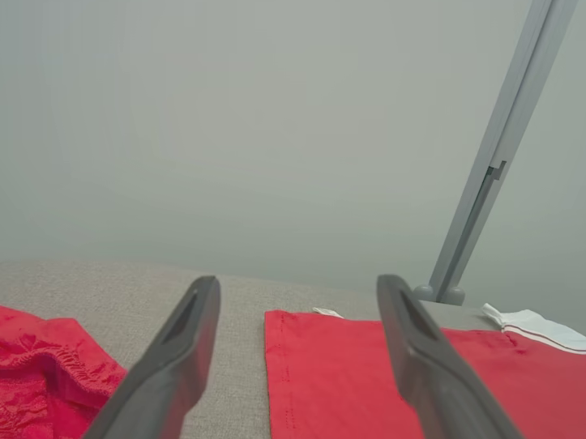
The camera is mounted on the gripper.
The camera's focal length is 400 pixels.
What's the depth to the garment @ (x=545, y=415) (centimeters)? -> It's 32 cm away.
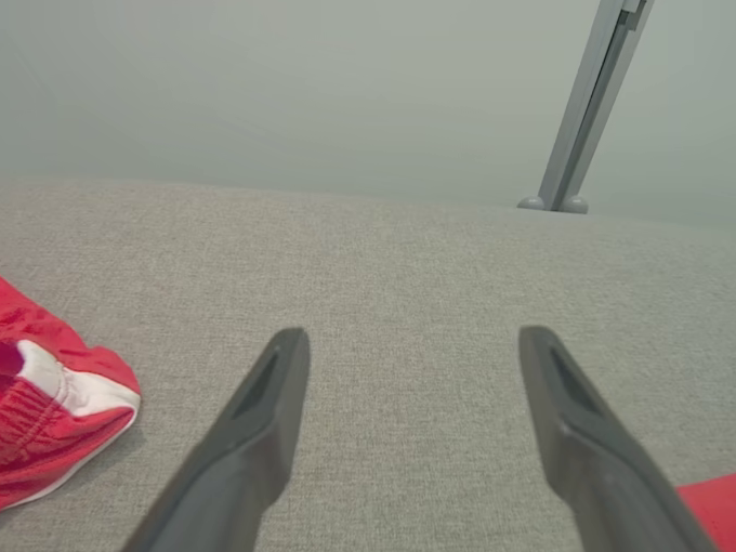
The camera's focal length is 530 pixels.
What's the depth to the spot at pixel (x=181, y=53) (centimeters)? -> It's 63 cm away.
